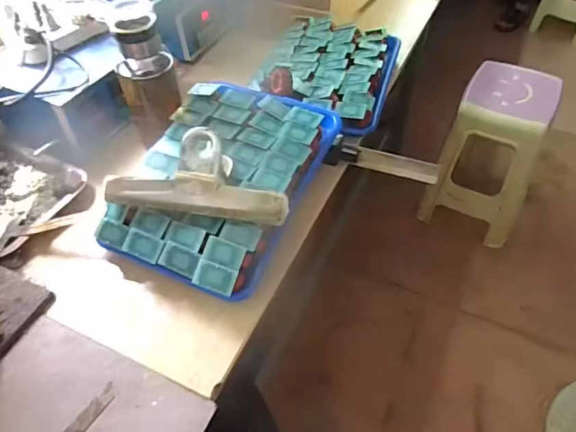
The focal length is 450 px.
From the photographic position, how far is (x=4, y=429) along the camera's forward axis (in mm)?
469

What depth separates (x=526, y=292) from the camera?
1446 mm

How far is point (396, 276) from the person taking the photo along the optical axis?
138.9 cm

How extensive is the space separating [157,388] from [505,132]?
1.09 meters

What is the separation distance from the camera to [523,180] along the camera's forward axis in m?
1.31

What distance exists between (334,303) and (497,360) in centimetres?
46.3

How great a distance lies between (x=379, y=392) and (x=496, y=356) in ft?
1.11

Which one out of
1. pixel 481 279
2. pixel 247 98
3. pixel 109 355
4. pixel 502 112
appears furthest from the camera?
pixel 481 279

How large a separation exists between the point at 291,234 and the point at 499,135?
2.817 feet

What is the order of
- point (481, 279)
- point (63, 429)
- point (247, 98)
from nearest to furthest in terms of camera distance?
point (63, 429) → point (247, 98) → point (481, 279)

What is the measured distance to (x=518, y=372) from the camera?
3.939ft

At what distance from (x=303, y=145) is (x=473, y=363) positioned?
91.2cm

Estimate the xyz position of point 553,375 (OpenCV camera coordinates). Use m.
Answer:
(0.722, 0.435, 1.217)

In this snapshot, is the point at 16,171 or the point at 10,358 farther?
the point at 16,171

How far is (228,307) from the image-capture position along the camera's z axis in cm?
55.7

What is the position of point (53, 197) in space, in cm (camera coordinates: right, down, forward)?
(-35.9, -2.8, 68.5)

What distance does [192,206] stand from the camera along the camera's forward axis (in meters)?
0.56

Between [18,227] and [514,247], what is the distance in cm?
136.7

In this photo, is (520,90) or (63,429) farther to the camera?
(520,90)

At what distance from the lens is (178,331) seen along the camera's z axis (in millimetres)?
539

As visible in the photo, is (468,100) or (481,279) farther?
(481,279)

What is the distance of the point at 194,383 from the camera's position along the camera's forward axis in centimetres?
49.5

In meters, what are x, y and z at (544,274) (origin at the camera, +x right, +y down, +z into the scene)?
(0.826, 0.188, 1.436)
